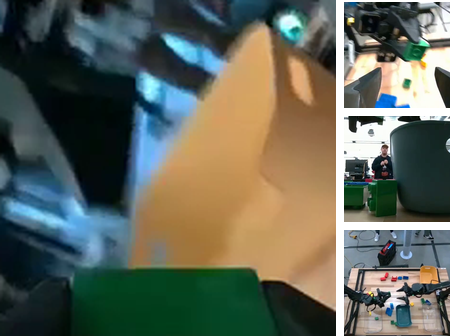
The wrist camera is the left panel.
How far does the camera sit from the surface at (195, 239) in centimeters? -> 70.4 centimeters.
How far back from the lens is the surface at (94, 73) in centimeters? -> 20.7 centimeters.
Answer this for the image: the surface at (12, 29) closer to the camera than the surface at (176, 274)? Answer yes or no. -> No.
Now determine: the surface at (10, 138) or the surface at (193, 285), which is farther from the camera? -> The surface at (10, 138).
